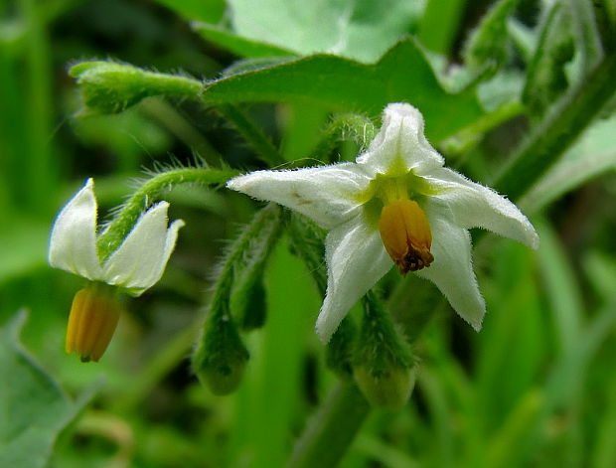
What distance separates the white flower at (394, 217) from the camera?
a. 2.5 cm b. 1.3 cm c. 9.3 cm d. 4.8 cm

d

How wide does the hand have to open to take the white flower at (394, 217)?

1.3 cm.

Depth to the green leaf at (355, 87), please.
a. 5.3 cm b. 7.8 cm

a

